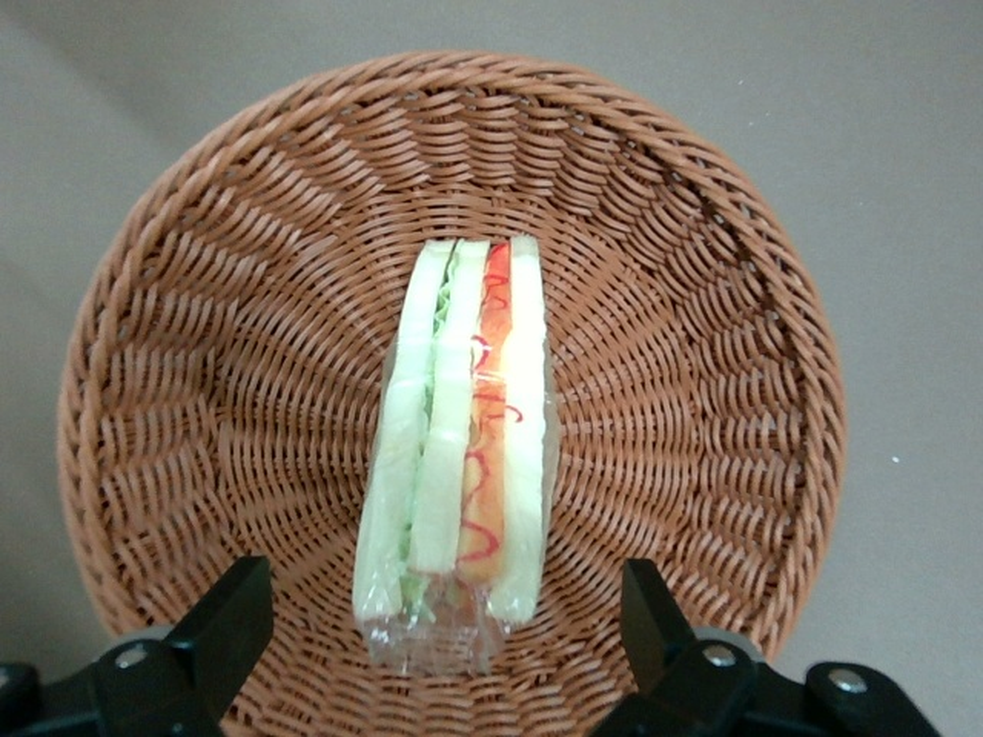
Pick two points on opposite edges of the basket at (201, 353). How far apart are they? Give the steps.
Actual size ≈ 28.9 cm
Edge pixels: (60, 394), (843, 394)
Size in the image = 843 - 60 = 783 px
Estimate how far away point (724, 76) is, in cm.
27.0
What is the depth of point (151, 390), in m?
0.235
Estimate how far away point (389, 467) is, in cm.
16.7
